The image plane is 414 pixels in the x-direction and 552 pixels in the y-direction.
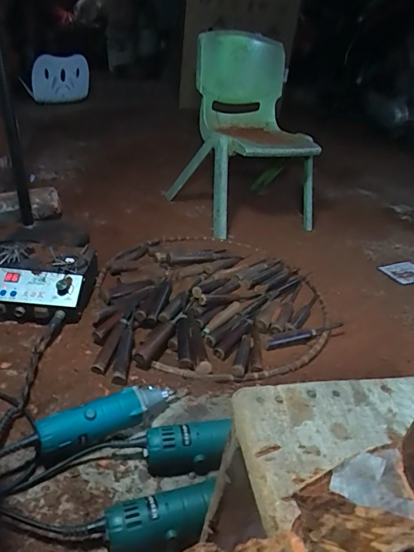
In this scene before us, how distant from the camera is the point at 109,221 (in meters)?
1.242

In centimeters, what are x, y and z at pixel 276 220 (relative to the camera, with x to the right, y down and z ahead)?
(25.3, -20.2, 151.8)

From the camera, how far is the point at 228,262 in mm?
1063

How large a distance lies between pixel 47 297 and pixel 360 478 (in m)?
0.747

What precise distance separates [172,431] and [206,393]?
0.138 m

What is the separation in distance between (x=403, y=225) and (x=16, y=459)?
1326 millimetres

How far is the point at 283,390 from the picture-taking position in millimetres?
322

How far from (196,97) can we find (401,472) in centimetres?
259.2

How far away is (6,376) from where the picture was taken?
689 millimetres

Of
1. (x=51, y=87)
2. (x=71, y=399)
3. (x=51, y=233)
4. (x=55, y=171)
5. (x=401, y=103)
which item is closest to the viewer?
(x=71, y=399)

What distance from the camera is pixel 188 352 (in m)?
0.733

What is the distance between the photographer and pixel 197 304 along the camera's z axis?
86.9cm

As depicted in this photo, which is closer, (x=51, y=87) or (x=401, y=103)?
(x=401, y=103)

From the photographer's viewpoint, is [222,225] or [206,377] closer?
[206,377]

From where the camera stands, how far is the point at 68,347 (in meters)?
0.750

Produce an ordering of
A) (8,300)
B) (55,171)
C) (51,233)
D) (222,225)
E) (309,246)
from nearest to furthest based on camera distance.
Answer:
(8,300), (51,233), (222,225), (309,246), (55,171)

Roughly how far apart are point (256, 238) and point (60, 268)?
866 millimetres

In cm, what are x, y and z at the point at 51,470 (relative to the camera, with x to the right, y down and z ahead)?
(-20.9, 26.1, 55.8)

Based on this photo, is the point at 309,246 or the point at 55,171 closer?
the point at 309,246

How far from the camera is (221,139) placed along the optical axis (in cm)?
112.1

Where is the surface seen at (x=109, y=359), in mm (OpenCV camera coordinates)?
(-169, 145, 719)

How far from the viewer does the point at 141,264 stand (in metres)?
0.986
